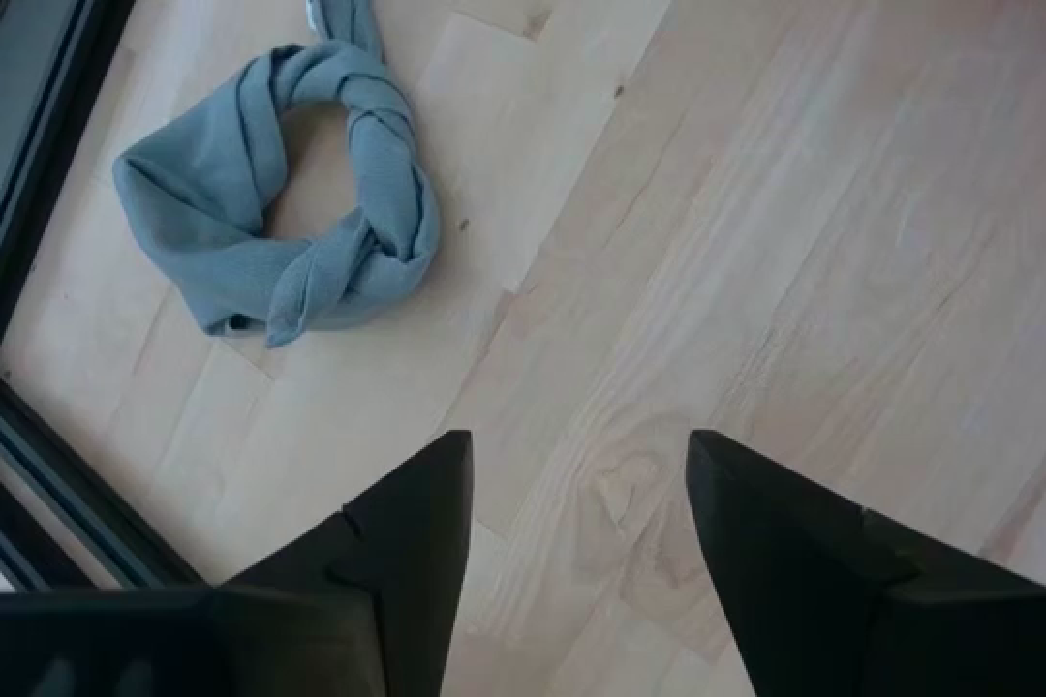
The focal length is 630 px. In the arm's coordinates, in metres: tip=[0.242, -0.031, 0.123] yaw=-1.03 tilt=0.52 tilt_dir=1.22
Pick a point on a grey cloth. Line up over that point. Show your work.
Grey cloth: pixel (202, 173)
Where the gripper would land: (677, 420)
Error right in the picture ≈ -0.218 m
Error up in the picture ≈ 0.115 m
Picture right, in the arm's axes = (cos(yaw), sin(yaw)) = (cos(-1.03), sin(-1.03)) = (0.515, -0.857)
Picture up, in the arm's axes = (-sin(yaw), cos(yaw)) = (0.857, 0.515)
Move = error right × picture right + error up × picture up = -0.218 × (0.515, -0.857) + 0.115 × (0.857, 0.515) = (-0.014, 0.246) m
New position = tip + move = (0.242, -0.031) + (-0.014, 0.246) = (0.228, 0.215) m
Length of the move = √((-0.014)² + 0.246²) = 0.246 m
Lined up before the move (within 0.02 m)? 0.246 ≥ 0.02, so no
